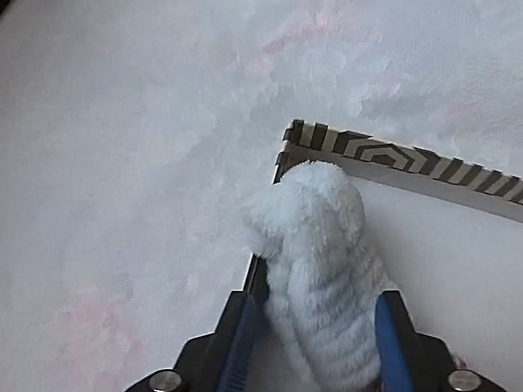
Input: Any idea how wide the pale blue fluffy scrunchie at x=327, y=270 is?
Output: 4.6 centimetres
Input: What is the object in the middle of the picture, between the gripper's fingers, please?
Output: A pale, fluffy fabric item
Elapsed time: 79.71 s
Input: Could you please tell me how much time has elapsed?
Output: The elapsed time is 79.71 s.
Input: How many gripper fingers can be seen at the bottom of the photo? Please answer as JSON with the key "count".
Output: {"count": 2}
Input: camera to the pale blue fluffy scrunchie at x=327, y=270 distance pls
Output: Its depth is about 13.1 centimetres.
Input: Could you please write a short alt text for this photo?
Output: A robot gripper reaches toward a pale, fluffy fabric item at the corner of a shallow box with a patterned rim.
